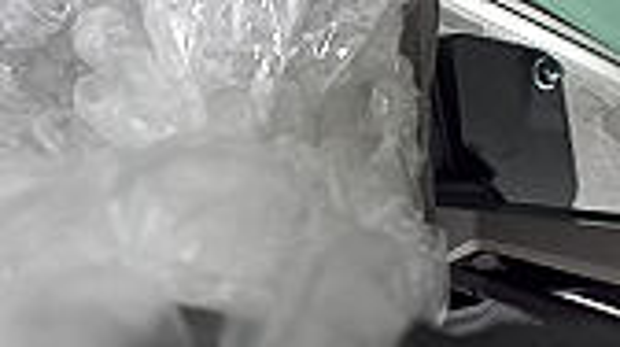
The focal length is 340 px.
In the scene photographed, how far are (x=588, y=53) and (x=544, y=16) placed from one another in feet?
0.65

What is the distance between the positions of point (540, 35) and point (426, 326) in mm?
1116

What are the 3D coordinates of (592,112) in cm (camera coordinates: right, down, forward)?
(85.6, -18.6, 101.3)

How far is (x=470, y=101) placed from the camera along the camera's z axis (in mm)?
532

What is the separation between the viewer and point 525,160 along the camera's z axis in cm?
55.8

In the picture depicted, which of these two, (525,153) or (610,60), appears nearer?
(525,153)

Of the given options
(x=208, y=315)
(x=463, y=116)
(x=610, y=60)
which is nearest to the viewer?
(x=208, y=315)

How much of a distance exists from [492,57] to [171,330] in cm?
60.9

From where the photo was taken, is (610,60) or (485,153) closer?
(485,153)

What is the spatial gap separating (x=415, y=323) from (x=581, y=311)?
22.1cm

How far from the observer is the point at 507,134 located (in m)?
0.55

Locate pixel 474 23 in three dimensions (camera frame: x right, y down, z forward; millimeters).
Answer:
(420, -384, 856)

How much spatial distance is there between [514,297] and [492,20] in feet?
2.78

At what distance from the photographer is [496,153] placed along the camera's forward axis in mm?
540

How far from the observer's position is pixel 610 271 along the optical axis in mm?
213

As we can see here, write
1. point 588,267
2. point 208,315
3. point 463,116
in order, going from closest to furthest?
point 208,315 → point 588,267 → point 463,116

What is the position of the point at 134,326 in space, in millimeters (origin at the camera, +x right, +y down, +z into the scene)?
(-71, 62, 135)

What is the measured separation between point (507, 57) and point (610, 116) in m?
0.77

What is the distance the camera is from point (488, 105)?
54.3 centimetres

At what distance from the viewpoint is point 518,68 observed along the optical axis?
568 millimetres

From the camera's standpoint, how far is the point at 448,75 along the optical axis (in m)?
0.54

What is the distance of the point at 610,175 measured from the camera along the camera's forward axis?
1.04 metres

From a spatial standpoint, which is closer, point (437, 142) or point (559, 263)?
point (559, 263)
